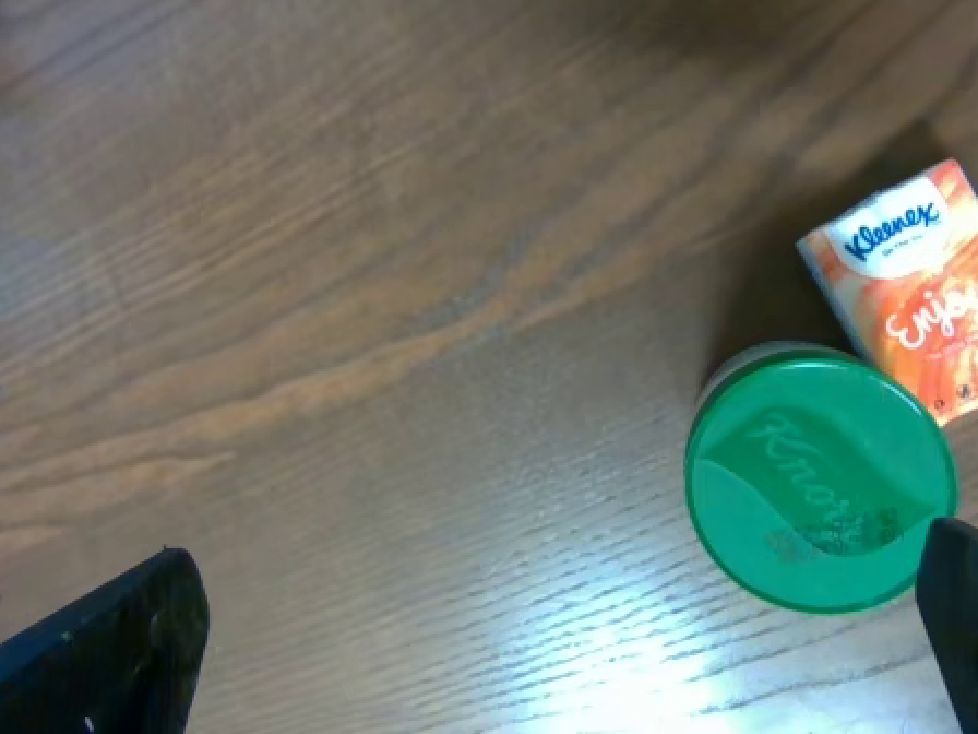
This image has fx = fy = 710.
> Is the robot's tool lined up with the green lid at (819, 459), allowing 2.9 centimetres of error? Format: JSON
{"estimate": false}
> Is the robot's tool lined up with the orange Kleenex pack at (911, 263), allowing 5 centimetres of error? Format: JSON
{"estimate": false}
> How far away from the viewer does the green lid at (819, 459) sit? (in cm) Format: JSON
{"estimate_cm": 17.2}
